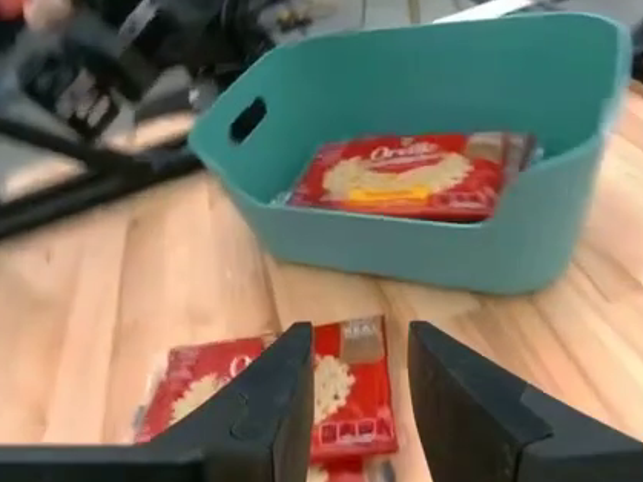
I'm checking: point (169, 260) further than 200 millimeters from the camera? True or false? True.
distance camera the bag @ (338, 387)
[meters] 0.298 meters.
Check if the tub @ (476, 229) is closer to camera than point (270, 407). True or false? False.
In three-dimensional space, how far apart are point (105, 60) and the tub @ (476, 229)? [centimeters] 25.5 centimeters.
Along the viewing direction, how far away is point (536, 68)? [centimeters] 38.1 centimeters.
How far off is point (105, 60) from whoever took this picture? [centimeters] 32.2 centimeters.
